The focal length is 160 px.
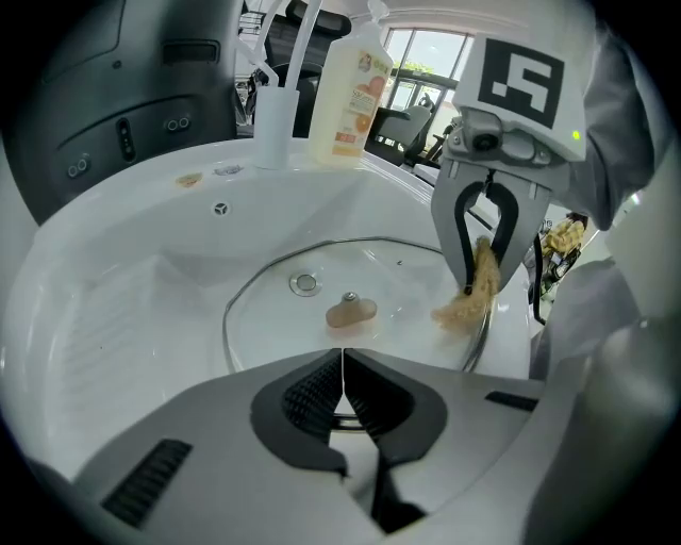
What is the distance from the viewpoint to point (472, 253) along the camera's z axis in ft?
0.409

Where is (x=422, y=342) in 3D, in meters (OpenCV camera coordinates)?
(0.132, 0.117, 0.232)

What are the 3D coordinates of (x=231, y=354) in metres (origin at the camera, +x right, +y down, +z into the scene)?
(-0.135, 0.103, 0.159)

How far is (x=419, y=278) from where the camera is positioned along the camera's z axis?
0.967ft

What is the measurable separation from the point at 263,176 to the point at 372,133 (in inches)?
32.63

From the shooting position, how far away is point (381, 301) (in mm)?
288

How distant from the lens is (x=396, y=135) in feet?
2.511

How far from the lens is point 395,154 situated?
613mm

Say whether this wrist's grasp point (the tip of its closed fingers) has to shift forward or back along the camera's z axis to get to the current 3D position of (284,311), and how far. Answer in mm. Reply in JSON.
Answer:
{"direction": "forward", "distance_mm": 130}

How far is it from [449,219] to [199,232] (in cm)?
28.4

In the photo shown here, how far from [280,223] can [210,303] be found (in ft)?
0.548

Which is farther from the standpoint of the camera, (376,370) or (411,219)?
(411,219)

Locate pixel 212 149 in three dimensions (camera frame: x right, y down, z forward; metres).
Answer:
(-0.199, -0.186, 0.169)

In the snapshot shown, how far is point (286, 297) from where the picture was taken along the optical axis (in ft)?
0.848

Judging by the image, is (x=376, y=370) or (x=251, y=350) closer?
(x=376, y=370)

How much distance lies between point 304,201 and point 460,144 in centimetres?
23.2

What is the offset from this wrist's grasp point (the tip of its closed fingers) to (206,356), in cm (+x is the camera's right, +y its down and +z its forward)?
(-15.2, 3.8, 1.9)

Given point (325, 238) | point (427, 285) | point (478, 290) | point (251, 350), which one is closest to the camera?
point (478, 290)

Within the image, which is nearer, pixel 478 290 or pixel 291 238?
pixel 478 290

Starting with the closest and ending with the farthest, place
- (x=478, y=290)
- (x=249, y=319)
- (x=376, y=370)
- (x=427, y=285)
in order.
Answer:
(x=376, y=370), (x=478, y=290), (x=249, y=319), (x=427, y=285)

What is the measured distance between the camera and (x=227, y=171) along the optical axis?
17.4 centimetres

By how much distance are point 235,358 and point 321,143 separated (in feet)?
1.134

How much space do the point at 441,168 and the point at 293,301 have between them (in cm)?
26.1

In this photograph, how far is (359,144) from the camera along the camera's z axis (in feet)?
0.820

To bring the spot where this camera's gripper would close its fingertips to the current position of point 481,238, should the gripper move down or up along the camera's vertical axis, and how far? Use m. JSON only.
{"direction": "up", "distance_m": 0.083}

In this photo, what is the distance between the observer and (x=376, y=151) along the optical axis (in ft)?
1.879

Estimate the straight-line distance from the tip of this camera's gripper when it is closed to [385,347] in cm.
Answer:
14.8
